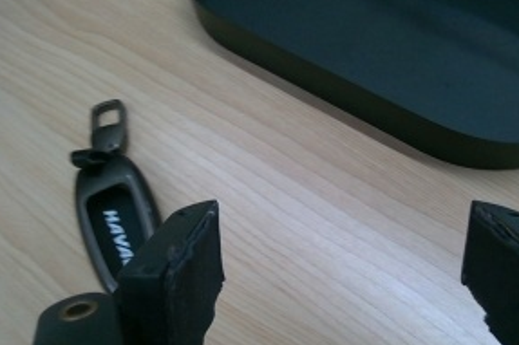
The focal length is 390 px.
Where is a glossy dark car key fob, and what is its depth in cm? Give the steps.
Location: (118, 219)
Edges: (77, 207), (147, 184)
Span in the image = sqrt((147 - 77)**2 + (207 - 184)**2) = 74 px
Physical span ~ 3.8 cm
Distance from the camera = focal length * physical span / span in the image = 390 * 3.8 / 74 = 20.0 cm
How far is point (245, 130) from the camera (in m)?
0.240
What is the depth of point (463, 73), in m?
0.247
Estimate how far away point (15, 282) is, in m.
0.211
